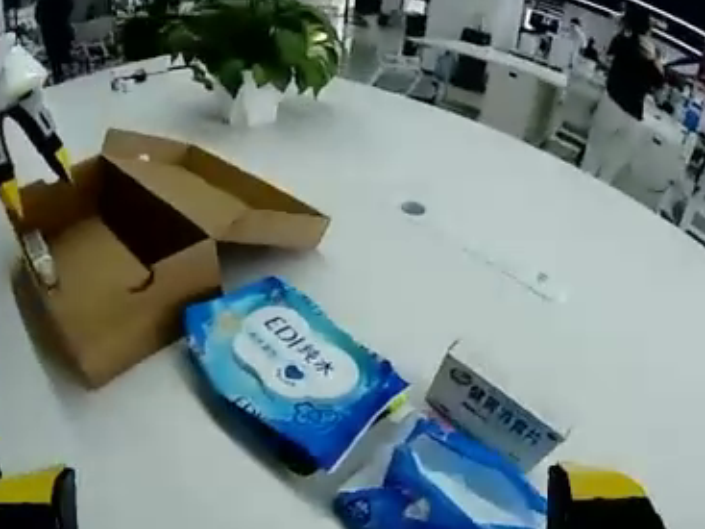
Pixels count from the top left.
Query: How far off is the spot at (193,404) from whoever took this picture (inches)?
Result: Around 11.9in.
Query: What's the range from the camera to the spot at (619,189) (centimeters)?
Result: The spot at (619,189) sits about 234.7cm away.
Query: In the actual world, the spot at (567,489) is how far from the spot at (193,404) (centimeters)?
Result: 29.5cm
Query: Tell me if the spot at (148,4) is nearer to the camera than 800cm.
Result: yes
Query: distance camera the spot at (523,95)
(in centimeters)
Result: It's about 269.3cm away.
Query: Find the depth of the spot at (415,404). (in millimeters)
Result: Approximately 333mm.
